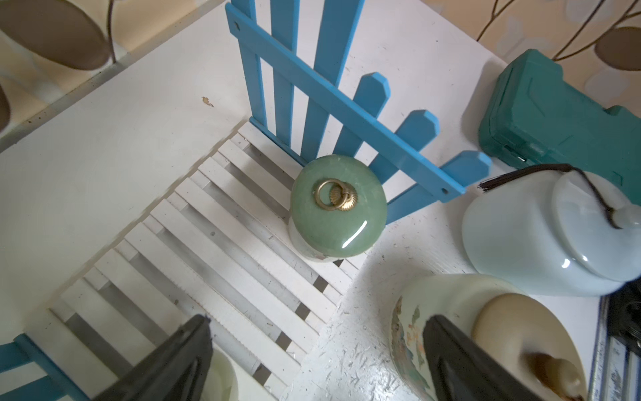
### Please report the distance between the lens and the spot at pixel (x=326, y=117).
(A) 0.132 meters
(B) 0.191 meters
(B)

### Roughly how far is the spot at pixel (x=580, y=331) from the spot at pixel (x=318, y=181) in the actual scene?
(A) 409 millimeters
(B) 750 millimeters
(A)

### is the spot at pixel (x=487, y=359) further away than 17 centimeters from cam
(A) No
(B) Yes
(A)

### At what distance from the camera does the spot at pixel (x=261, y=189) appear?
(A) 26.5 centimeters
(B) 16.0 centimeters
(A)

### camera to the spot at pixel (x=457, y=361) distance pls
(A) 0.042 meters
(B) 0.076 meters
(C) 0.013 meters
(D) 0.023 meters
(B)

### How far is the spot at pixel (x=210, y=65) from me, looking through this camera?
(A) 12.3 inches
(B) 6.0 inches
(A)

